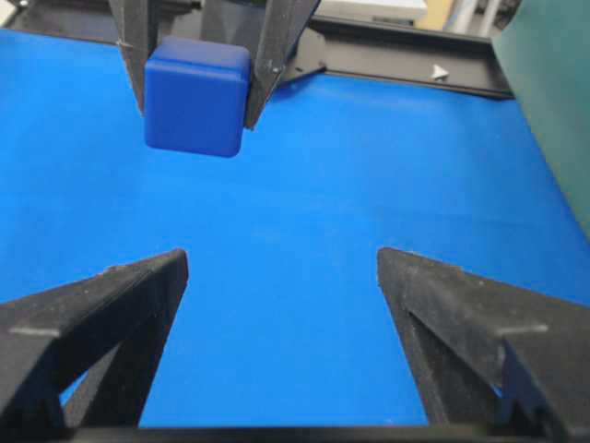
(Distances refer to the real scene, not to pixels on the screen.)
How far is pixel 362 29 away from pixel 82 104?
42.5 centimetres

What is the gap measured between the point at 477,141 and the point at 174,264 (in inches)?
24.52

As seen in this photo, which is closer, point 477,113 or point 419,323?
point 419,323

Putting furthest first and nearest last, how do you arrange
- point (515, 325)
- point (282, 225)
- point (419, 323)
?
point (282, 225)
point (419, 323)
point (515, 325)

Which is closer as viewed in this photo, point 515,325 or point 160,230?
point 515,325

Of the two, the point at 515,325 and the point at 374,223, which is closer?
the point at 515,325

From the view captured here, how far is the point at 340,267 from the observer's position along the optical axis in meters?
0.528

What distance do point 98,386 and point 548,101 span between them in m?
0.713

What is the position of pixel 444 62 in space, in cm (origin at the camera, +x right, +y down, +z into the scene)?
(21.6, -23.5, 84.3)

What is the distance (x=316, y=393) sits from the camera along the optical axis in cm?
43.1

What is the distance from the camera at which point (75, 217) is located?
0.517 meters

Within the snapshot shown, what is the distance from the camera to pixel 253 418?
16.04 inches

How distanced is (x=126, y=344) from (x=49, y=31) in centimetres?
72.2

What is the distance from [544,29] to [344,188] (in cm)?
37.8

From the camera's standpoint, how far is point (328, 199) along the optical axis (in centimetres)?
59.1

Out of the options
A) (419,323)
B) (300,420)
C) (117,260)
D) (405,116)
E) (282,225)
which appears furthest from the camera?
(405,116)

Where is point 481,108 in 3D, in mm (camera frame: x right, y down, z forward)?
(242, -153, 760)

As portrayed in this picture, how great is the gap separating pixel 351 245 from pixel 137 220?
0.634ft

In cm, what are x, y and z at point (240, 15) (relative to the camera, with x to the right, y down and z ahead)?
(-5.9, -24.8, 69.4)

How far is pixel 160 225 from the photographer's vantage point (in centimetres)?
52.7

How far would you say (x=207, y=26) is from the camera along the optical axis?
72.5 cm

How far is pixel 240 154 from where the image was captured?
62.0cm

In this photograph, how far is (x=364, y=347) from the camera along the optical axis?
0.468 metres
